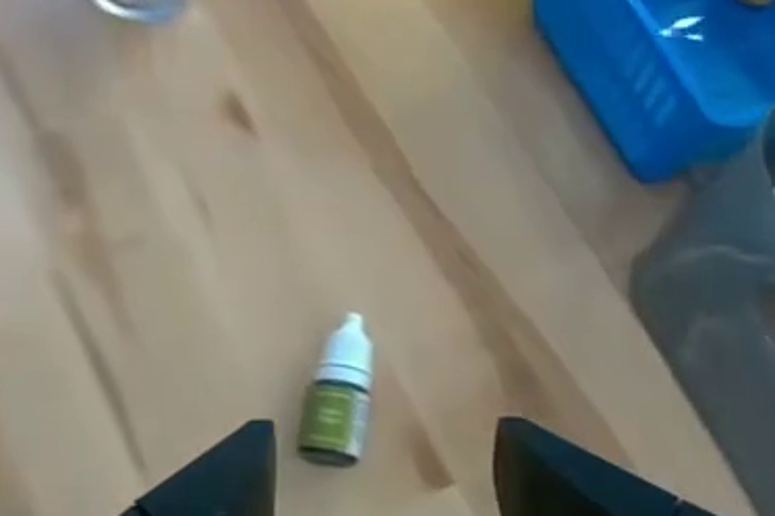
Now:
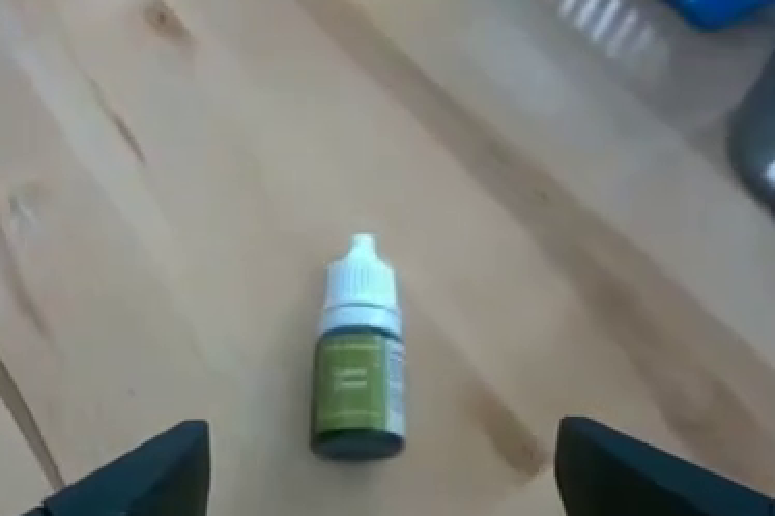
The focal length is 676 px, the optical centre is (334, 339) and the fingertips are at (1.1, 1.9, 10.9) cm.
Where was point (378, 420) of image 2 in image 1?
[342, 446]
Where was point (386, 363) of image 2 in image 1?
[355, 408]
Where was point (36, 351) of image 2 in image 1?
[131, 358]
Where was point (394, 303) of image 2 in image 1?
[369, 367]
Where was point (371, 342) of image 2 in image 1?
[348, 393]
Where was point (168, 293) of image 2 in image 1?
[218, 331]
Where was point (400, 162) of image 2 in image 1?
[391, 256]
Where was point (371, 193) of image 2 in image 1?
[367, 277]
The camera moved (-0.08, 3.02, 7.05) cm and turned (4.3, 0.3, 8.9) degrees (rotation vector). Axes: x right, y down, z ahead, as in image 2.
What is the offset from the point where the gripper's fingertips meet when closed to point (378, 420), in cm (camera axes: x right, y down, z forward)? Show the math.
Same point in image 1: (342, 446)
Lens distortion: small
Without the rotation = (342, 446) rotated by (-4.3, -0.3, -8.9) degrees = (359, 496)
Shift in y = 496 - 420 = 76 px
Pixels from centre = 496 - 339 = 157 px
Depth = (focal length · move down - pixels from centre · move ahead) / shift = (676 · 3.02 - 157 · 7.05) / 76 = (2041.52 - 1106.85) / 76 = 934.67 / 76 = 12.3 cm
Right of the camera = (x - centre x) · depth / focal length = (378 - 334) · 12.3 / 676 = 0.8 cm
Down from the camera = (y - centre y) · depth / focal length = (420 - 339) · 12.3 / 676 = 1.5 cm
From the fingertips = (right, down, depth) - fingertips = (0.8, 1.5, 12.3) - (1.1, 1.9, 10.9) = (-0.3, -0.4, 1.4) cm
Between the fingers? maybe
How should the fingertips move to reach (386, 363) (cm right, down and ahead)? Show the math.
Same point in image 1: (355, 408)
Lens distortion: small
Without the rotation = (355, 408) rotated by (-4.3, -0.3, -8.9) degrees = (366, 456)
Shift in y = 456 - 363 = 93 px
Pixels from centre = 456 - 339 = 117 px
Depth = (focal length · move down - pixels from centre · move ahead) / shift = (676 · 3.02 - 117 · 7.05) / 93 = (2041.52 - 824.85) / 93 = 1216.67 / 93 = 13.1 cm
Right of the camera = (x - centre x) · depth / focal length = (386 - 334) · 13.1 / 676 = 1.0 cm
Down from the camera = (y - centre y) · depth / focal length = (363 - 339) · 13.1 / 676 = 0.5 cm
From the fingertips = (right, down, depth) - fingertips = (1.0, 0.5, 13.1) - (1.1, 1.9, 10.9) = (-0.1, -1.4, 2.2) cm
Between the fingers? no
